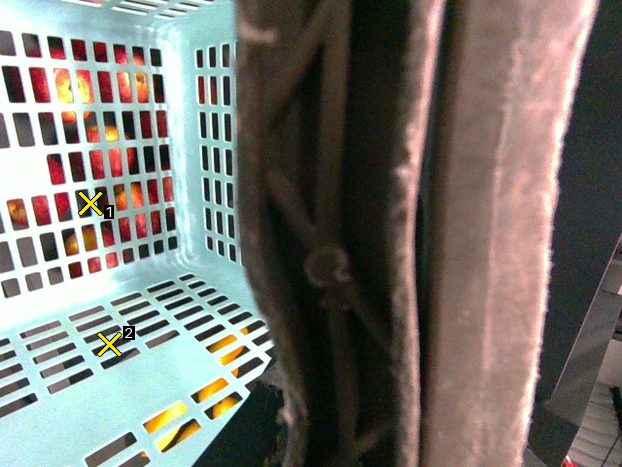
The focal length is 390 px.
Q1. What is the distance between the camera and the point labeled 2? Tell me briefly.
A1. 265 millimetres, roughly.

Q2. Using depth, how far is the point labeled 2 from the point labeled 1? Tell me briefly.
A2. Looks like 108 millimetres.

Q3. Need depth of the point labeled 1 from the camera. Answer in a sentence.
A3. The point labeled 1 sits about 295 millimetres away.

